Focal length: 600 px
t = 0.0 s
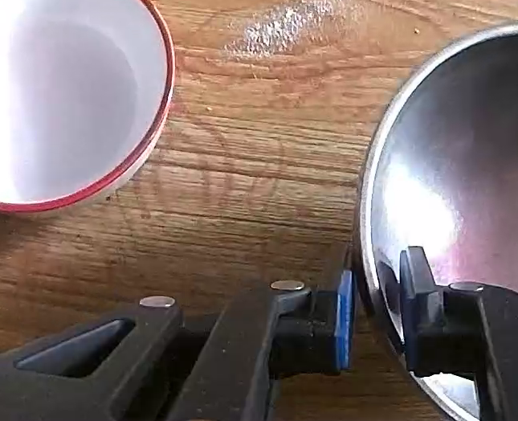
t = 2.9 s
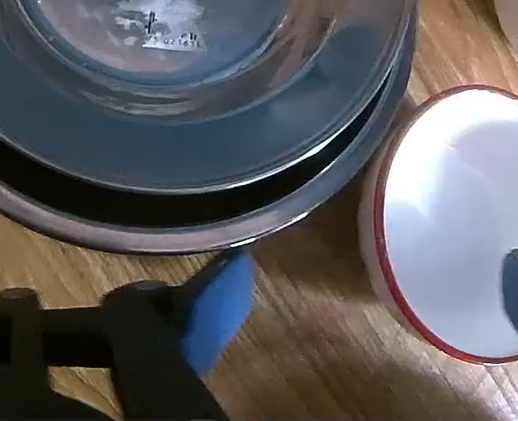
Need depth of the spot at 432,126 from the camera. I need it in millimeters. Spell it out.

One hundred seventy millimetres.

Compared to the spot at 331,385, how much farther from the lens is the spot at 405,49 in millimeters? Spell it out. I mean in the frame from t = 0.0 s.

Forty-three millimetres.

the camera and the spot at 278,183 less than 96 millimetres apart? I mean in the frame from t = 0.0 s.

Nope.

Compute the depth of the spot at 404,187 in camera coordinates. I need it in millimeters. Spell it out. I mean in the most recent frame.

One hundred seventy-one millimetres.

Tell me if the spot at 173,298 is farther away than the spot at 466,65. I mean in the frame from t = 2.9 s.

Nope.

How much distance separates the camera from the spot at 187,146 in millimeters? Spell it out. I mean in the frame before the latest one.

Two hundred twelve millimetres.

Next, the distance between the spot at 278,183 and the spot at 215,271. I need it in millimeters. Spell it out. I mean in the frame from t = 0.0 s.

Thirty-eight millimetres.

